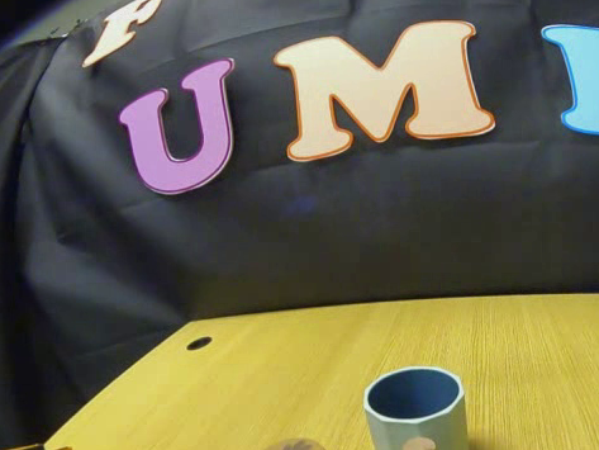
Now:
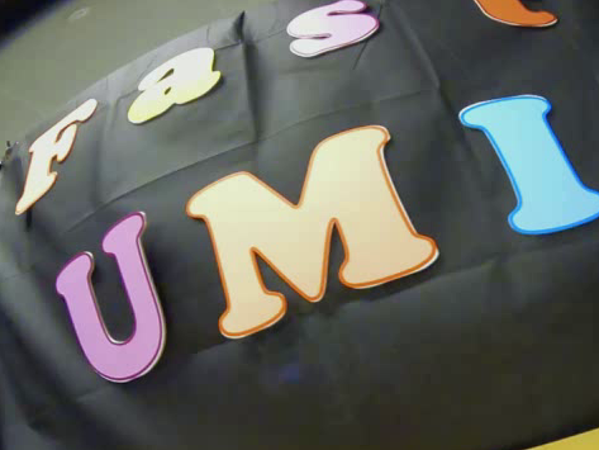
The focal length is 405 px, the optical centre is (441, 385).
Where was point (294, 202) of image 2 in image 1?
[378, 65]
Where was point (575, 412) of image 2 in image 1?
[573, 279]
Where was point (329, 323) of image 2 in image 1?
[387, 161]
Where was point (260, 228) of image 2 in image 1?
[341, 80]
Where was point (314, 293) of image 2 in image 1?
[380, 135]
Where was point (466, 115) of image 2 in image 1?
[548, 32]
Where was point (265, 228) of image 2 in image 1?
[346, 81]
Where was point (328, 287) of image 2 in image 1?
[394, 132]
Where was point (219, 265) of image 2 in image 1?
[297, 103]
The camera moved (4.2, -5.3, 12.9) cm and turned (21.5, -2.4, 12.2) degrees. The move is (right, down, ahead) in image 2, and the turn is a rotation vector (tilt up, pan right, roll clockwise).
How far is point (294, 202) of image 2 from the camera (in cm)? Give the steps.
Same point in image 1: (378, 65)
Lens distortion: too large to triangulate
Depth ~ 58.1 cm
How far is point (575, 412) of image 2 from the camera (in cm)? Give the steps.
Same point in image 1: (573, 279)
Lens distortion: too large to triangulate
Depth ~ 63.2 cm
